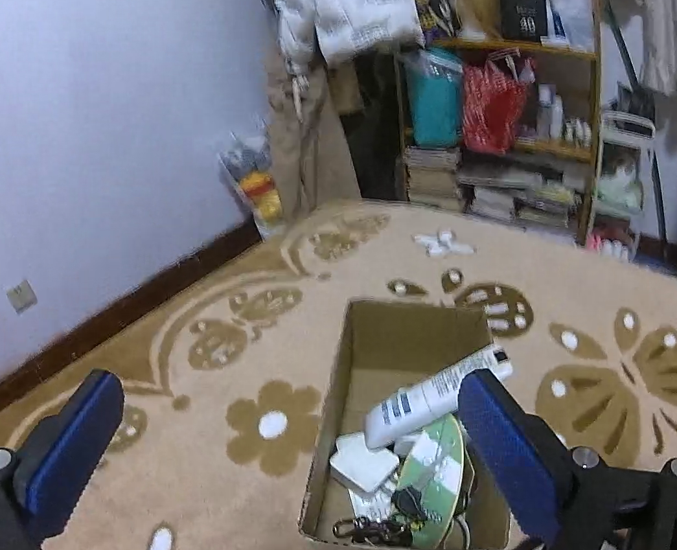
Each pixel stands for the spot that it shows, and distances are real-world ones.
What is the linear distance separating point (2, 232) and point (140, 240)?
1.581 feet

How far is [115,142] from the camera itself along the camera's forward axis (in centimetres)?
106.1

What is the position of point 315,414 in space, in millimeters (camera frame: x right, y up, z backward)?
(-23, -150, -415)

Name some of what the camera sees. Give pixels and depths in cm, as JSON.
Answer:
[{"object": "green-and-white disc", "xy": [433, 469], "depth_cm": 30.2}, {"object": "patterned carpet", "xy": [231, 482], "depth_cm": 34.5}, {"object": "smooth white bottle", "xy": [433, 398], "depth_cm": 31.9}, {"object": "cardboard box", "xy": [400, 436], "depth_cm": 32.3}]

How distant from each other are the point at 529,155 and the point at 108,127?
135.0 cm

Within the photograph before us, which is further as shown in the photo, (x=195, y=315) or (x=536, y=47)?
(x=536, y=47)

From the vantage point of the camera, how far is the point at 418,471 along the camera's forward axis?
1.008 feet

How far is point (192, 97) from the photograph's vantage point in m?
1.225

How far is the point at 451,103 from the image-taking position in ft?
3.700

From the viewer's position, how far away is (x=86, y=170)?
1011 millimetres

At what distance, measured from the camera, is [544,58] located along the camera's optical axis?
1074 mm

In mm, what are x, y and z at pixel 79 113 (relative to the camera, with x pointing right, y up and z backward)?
(-760, 482, -937)

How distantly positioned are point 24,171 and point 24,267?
0.950 ft

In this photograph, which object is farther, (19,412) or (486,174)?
(486,174)

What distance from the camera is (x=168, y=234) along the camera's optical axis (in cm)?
130.8

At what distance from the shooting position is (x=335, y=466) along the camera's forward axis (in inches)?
12.79

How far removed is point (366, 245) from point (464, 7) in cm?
94.4

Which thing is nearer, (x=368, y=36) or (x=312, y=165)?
(x=368, y=36)
